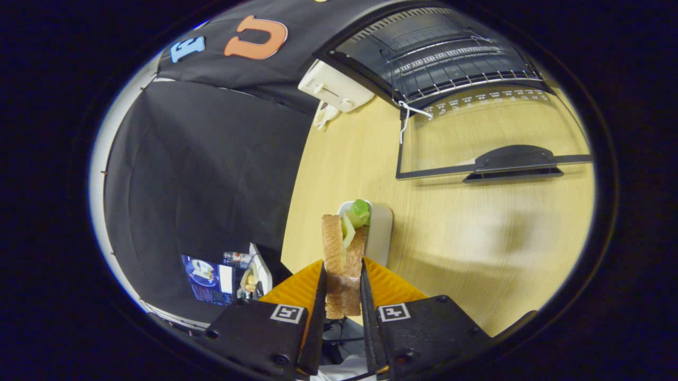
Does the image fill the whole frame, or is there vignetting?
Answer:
There's heavy vignetting, with a round fisheye view surrounded by black.
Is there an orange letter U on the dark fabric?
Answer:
Yes, there's an orange U on the dark fabric near the top.
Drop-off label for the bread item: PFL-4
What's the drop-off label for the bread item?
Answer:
PFL-4
Which one is less deep in the scene, the point at (x=452, y=176) or the toast sandwich located at (x=341, y=248)? Answer in a sentence.
Answer:
Between the toast sandwich located at (x=341, y=248) and the point at (x=452, y=176), the nearer to the camera turns out to be the toast sandwich located at (x=341, y=248).
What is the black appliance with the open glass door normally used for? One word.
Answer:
Cooking
